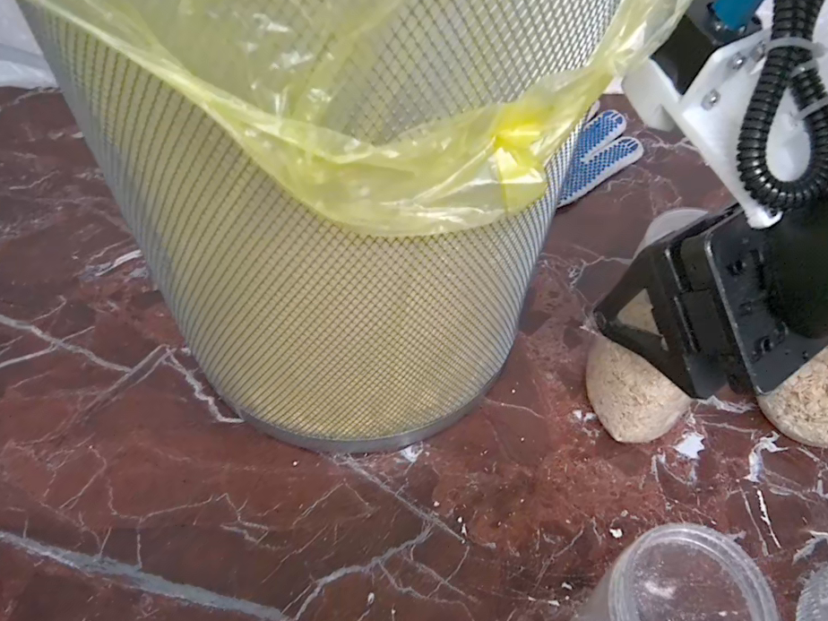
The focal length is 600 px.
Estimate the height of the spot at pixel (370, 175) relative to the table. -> It's 20 cm up.
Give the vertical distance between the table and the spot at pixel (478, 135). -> Its height is 21 cm.
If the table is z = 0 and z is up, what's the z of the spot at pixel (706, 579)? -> It's 11 cm up.
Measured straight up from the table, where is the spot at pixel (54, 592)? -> It's 0 cm up.
